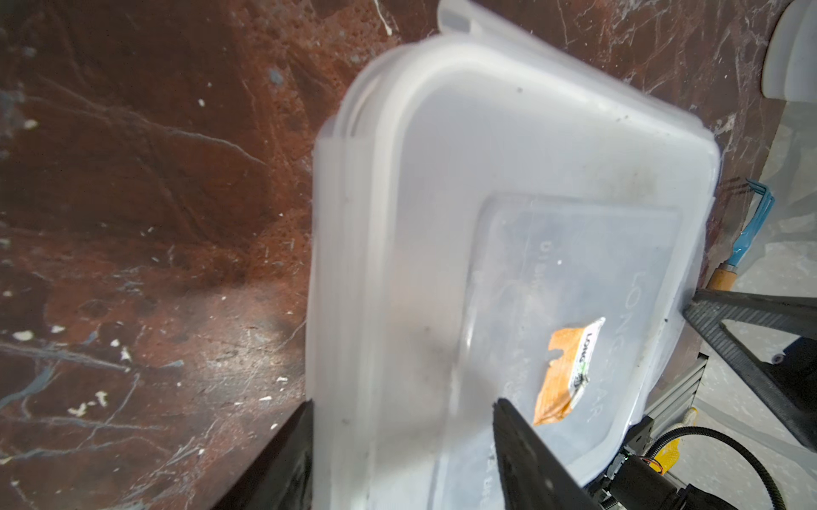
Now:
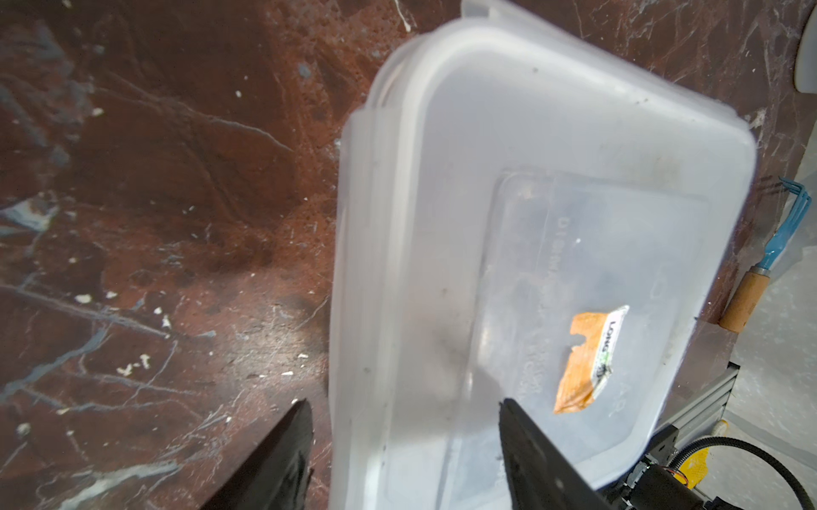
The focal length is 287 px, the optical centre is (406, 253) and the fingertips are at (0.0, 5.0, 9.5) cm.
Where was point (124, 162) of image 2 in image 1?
[66, 180]
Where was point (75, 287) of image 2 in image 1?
[13, 323]
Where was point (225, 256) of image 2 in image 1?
[191, 280]
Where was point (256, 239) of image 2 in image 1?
[227, 260]
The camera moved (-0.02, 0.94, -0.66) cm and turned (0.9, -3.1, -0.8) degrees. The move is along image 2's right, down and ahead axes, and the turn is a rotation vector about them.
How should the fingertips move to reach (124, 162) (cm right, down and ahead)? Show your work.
Same point in image 1: (66, 180)
Lens distortion: small
Corrected for the turn = (66, 180) rotated by (-0.9, 3.1, 0.8) degrees = (103, 185)
Disparity in y = 185 − 162 = 23 px
Pixels from centre = 185 − 253 = -68 px
Depth = (focal length × move down − pixels from centre × move ahead) ÷ disparity = (287 × 0.94 − (-68) × (-0.66)) ÷ 23 = (269.78 − 44.88) ÷ 23 = 224.9 ÷ 23 = 9.8 cm
Right of the camera = (x − centre x) × depth ÷ focal length = (124 − 406) × 9.8 ÷ 287 = -9.6 cm
Down from the camera = (y − centre y) × depth ÷ focal length = (162 − 253) × 9.8 ÷ 287 = -3.1 cm
From the fingertips = (right, down, depth) − fingertips = (-9.6, -3.1, 9.8) − (0.0, 5.0, 9.5) = (-9.6, -8.1, 0.3) cm
Would closing now pinch that exact spot? no
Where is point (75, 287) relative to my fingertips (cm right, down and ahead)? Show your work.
Same point in image 1: (13, 323)
Lens distortion: small
Corrected for the turn = (13, 323) rotated by (-0.9, 3.1, 0.8) degrees = (52, 318)
Disparity in y = 318 − 287 = 31 px
Pixels from centre = 318 − 253 = 65 px
Depth = (focal length × move down − pixels from centre × move ahead) ÷ disparity = (287 × 0.94 − 65 × (-0.66)) ÷ 31 = (269.78 − (-42.9)) ÷ 31 = 312.68 ÷ 31 = 10.1 cm
Right of the camera = (x − centre x) × depth ÷ focal length = (75 − 406) × 10.1 ÷ 287 = -11.6 cm
Down from the camera = (y − centre y) × depth ÷ focal length = (287 − 253) × 10.1 ÷ 287 = 1.2 cm
From the fingertips = (right, down, depth) − fingertips = (-11.6, 1.2, 10.1) − (0.0, 5.0, 9.5) = (-11.6, -3.8, 0.6) cm
Would closing now pinch that exact spot? no
